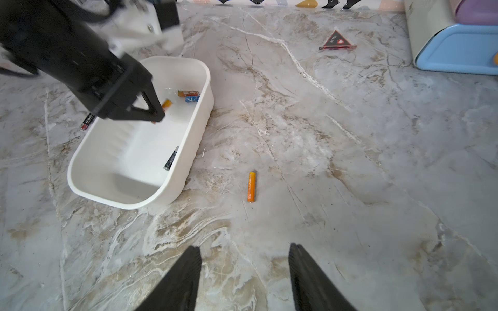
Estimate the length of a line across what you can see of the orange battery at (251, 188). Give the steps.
True size ~ 4.2 cm
Endpoints: (251, 202), (252, 172)
Apparent size = sqrt((252 - 251)**2 + (202 - 172)**2) = 30 px
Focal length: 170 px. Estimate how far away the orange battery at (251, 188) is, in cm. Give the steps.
Distance = focal length * true size / apparent size = 170 * 4.2 / 30 = 23.8 cm
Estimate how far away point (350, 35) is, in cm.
37.1
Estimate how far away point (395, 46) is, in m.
0.342
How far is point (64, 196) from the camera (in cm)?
30.6
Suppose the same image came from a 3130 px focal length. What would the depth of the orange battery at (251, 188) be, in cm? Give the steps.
Distance = focal length * true size / apparent size = 3130 * 4.2 / 30 = 438.2 cm
